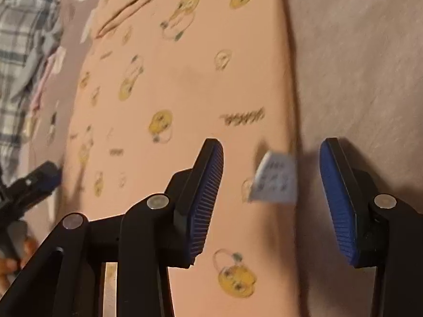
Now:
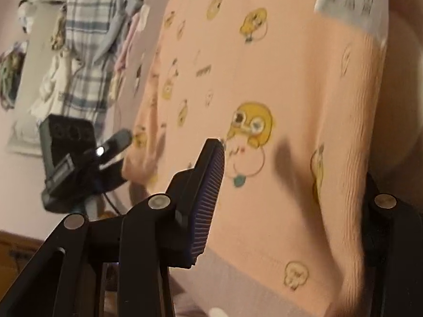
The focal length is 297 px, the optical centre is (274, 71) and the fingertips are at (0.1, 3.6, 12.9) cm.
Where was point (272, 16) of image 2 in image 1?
[179, 126]
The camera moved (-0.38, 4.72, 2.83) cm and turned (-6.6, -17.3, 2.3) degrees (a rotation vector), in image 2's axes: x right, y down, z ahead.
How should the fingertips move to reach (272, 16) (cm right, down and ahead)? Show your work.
Same point in image 1: (179, 126)
Lens distortion: small
With the camera's turn undone = (179, 126) rotated by (6.6, 17.3, -2.3) degrees = (274, 91)
Disparity in y = 91 − 16 = 75 px
Pixels from centre = 91 − 71 = 20 px
Depth = (focal length × move down − pixels from centre × move ahead) / disparity = (297 × 4.72 − 20 × 2.83) / 75 = (1401.84 − 56.6) / 75 = 1345.24 / 75 = 17.9 cm
Right of the camera = (x − centre x) × depth / focal length = (272 − 274) × 17.9 / 297 = -0.1 cm
Down from the camera = (y − centre y) × depth / focal length = (16 − 71) × 17.9 / 297 = -3.3 cm
From the fingertips = (right, down, depth) − fingertips = (-0.1, -3.3, 17.9) − (0.1, 3.6, 12.9) = (-0.2, -6.9, 5.0) cm
Would closing now pinch that exact spot? no
